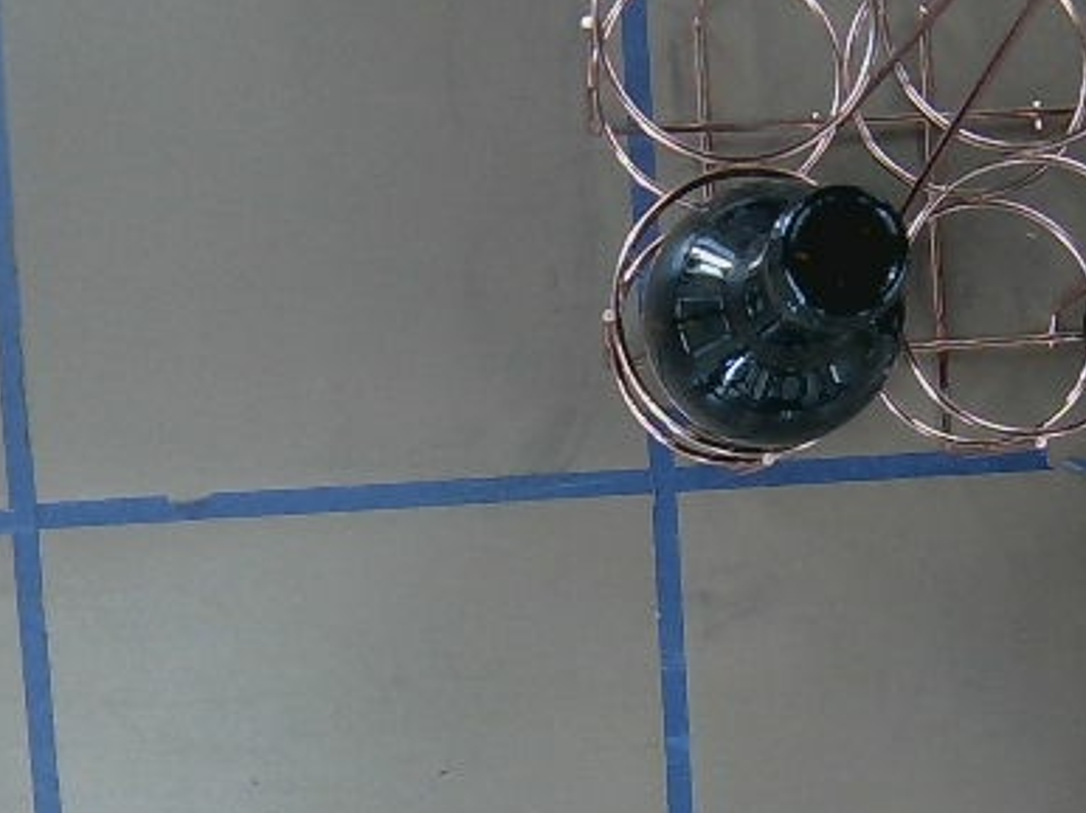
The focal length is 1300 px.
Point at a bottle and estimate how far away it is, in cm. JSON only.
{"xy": [775, 285], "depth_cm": 26.1}
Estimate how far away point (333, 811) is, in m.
0.51
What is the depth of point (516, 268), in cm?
50.5
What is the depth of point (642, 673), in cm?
51.7
